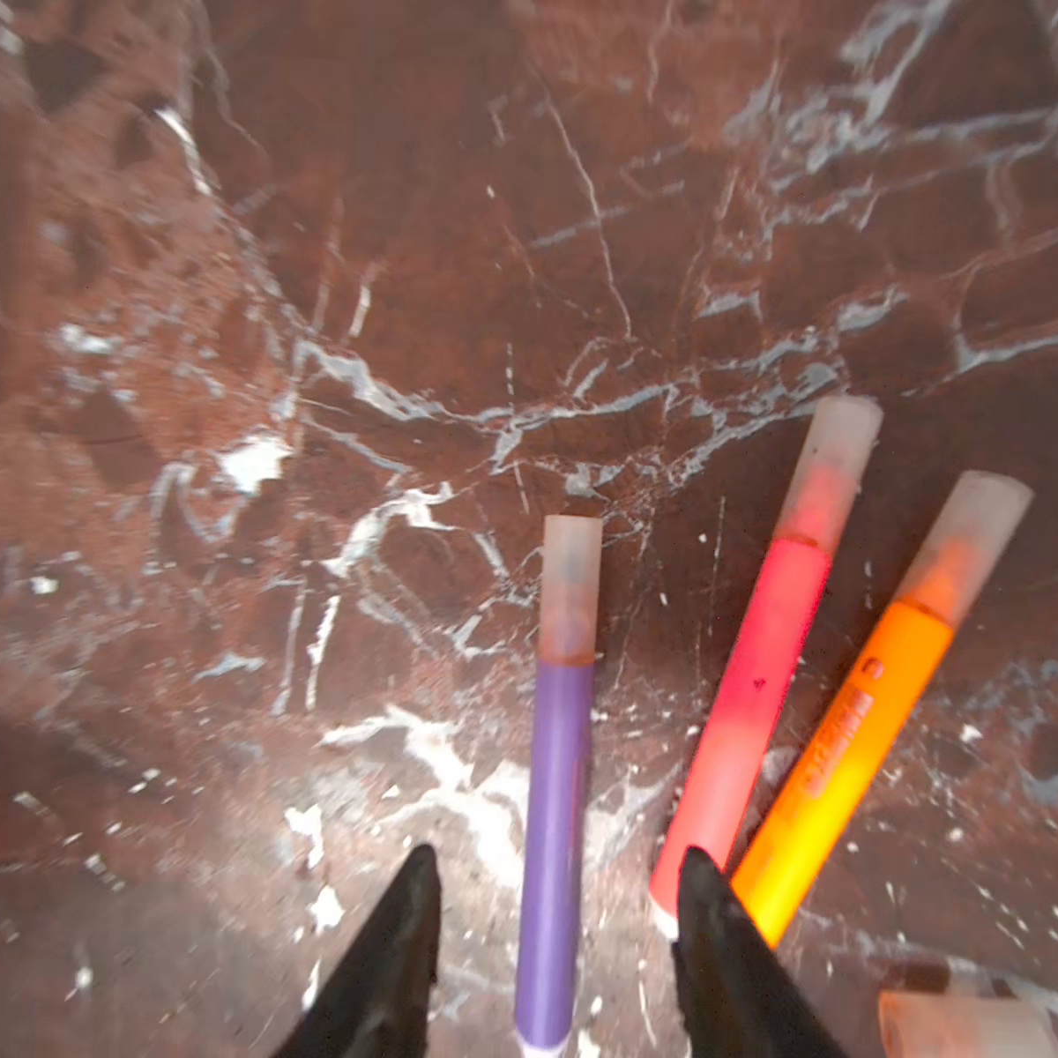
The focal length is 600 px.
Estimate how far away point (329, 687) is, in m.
0.173
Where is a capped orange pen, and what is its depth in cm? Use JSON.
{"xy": [853, 733], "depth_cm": 14.5}
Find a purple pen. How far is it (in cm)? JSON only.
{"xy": [555, 805], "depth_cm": 15.3}
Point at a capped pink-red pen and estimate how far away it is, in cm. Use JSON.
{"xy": [751, 697], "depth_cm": 14.6}
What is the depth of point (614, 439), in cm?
16.4
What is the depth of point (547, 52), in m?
0.166
